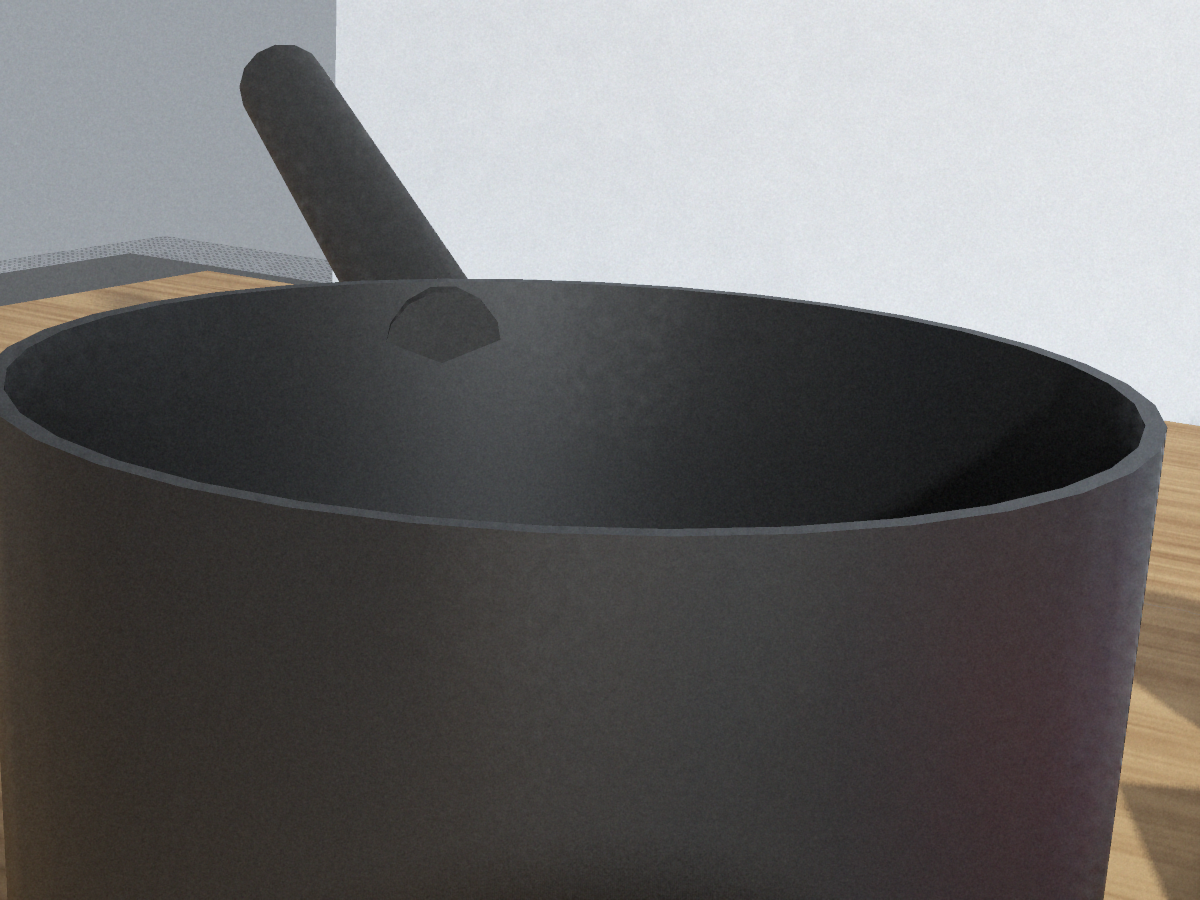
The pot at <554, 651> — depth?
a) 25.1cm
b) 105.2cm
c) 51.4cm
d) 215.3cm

a

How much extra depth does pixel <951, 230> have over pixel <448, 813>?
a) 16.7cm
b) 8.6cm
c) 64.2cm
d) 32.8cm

c

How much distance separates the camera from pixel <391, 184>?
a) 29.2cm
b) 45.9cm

b

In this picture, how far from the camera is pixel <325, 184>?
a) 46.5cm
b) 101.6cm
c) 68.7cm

a

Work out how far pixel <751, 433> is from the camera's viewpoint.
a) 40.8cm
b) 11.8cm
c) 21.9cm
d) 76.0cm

a

